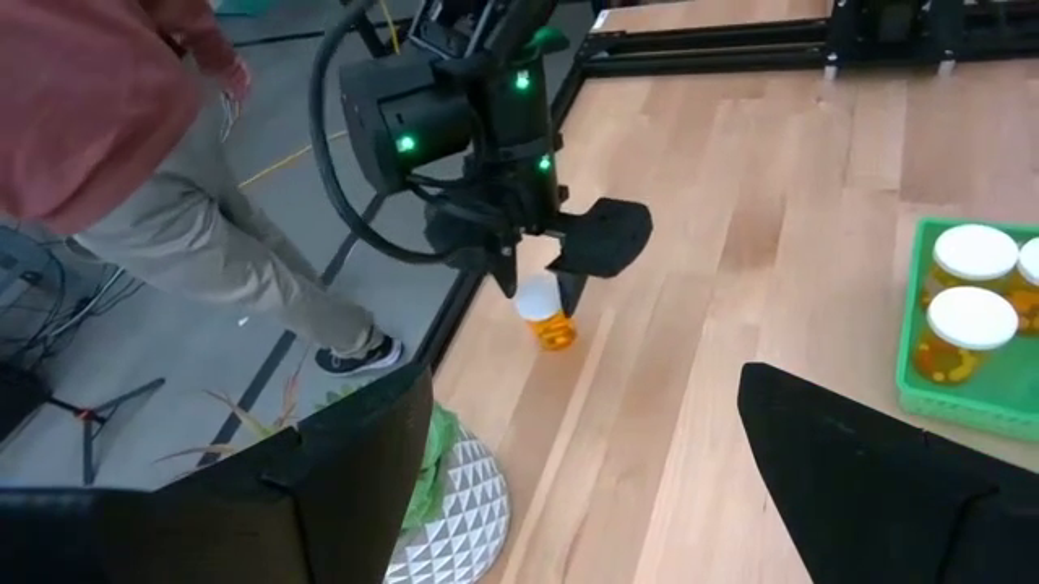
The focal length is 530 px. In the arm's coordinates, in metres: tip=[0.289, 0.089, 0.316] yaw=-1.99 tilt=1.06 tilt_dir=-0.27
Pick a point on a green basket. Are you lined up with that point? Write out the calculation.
Green basket: pixel (1004, 391)
Spot straight below the gripper: below the image
Offset right in the image ≈ 0.256 m
Offset up in the image ≈ 0.128 m
Image right, in the arm's axes = (cos(yaw), sin(yaw)) = (cos(-1.99), sin(-1.99)) = (-0.407, -0.913)
Image up, in the arm's axes = (-sin(yaw), cos(yaw)) = (0.913, -0.407)
Move = offset right · image right + offset up · image up = 0.256 · (-0.407, -0.913) + 0.128 · (0.913, -0.407) = (0.013, -0.286) m
Target = tip + move = (0.289, 0.089) + (0.013, -0.286) = (0.302, -0.197) m
Distance to move = √(0.013² + (-0.286)²) = 0.286 m
Lined up (within 0.02 m)? 0.286 ≥ 0.02, so no
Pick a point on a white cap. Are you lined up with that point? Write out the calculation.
White cap: pixel (971, 317)
Spot straight below the gripper: below the image
Offset right in the image ≈ 0.226 m
Offset up in the image ≈ 0.152 m
Image right, in the arm's axes = (cos(yaw), sin(yaw)) = (cos(-1.99), sin(-1.99)) = (-0.407, -0.913)
Image up, in the arm's axes = (-sin(yaw), cos(yaw)) = (0.913, -0.407)
Move = offset right · image right + offset up · image up = 0.226 · (-0.407, -0.913) + 0.152 · (0.913, -0.407) = (0.047, -0.268) m
Target = tip + move = (0.289, 0.089) + (0.047, -0.268) = (0.336, -0.179) m
Distance to move = √(0.047² + (-0.268)²) = 0.272 m
Lined up (within 0.02 m)? 0.272 ≥ 0.02, so no
